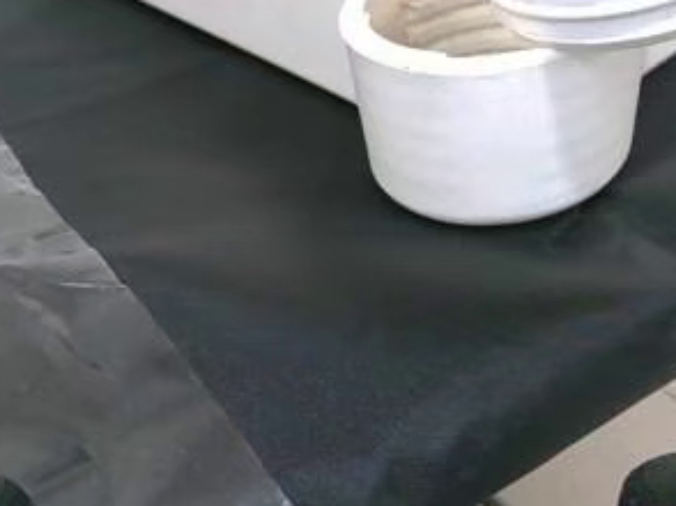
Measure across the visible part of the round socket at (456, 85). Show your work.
Actual size ~ 6.2 cm
Opposite edges: (343, 9), (600, 182)
Apparent size = sqrt((600 - 343)**2 + (182 - 9)**2) = 310 px
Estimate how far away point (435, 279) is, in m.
0.181
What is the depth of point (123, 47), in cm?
27.0
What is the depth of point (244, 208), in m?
0.206
